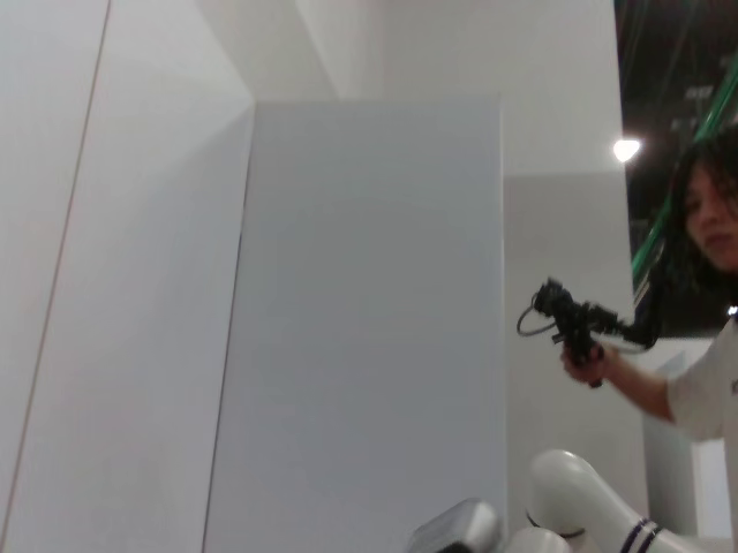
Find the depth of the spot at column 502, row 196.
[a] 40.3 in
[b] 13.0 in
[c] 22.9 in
a

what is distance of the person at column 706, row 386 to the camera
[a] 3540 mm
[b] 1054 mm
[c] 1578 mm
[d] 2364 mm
b

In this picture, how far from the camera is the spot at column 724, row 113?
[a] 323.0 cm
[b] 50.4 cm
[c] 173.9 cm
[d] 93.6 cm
a

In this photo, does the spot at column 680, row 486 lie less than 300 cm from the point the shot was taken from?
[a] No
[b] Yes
b

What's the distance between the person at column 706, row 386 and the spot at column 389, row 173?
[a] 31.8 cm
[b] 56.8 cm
b

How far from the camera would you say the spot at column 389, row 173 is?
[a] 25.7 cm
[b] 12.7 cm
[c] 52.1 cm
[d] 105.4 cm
d

